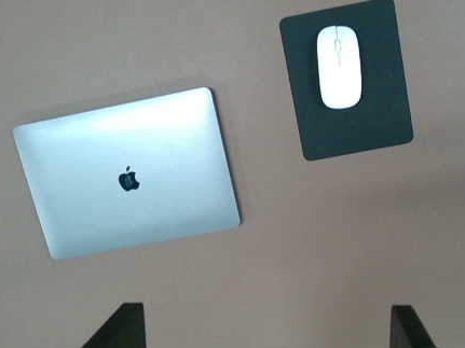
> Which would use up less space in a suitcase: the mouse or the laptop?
The mouse
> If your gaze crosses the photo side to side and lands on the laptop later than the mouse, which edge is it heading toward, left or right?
Left
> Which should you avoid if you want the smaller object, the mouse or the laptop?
The laptop
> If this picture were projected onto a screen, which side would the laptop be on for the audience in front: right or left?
Left
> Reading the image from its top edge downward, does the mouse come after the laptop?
No
